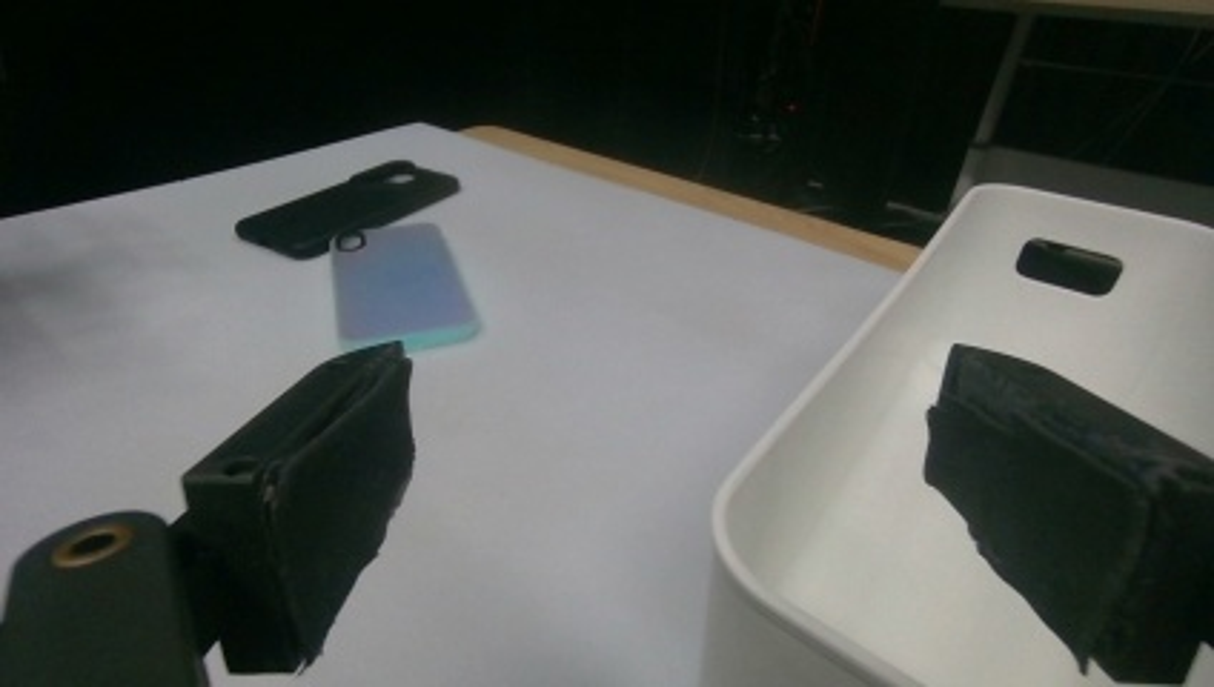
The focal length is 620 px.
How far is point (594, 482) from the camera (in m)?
0.260
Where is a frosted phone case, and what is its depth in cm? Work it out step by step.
Position in the image: (402, 299)
Edges: (335, 296), (463, 282)
Span in pixels = sqrt((463 - 335)^2 + (296 - 282)^2) = 129 px
Real span: about 7.5 cm
Distance = focal length * real span / span in pixels = 620 * 7.5 / 129 = 36.0 cm
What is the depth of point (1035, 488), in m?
0.071
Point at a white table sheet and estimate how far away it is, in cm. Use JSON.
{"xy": [668, 316], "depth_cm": 36.8}
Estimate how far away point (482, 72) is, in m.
1.530
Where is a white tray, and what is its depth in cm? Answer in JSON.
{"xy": [863, 599], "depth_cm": 21.5}
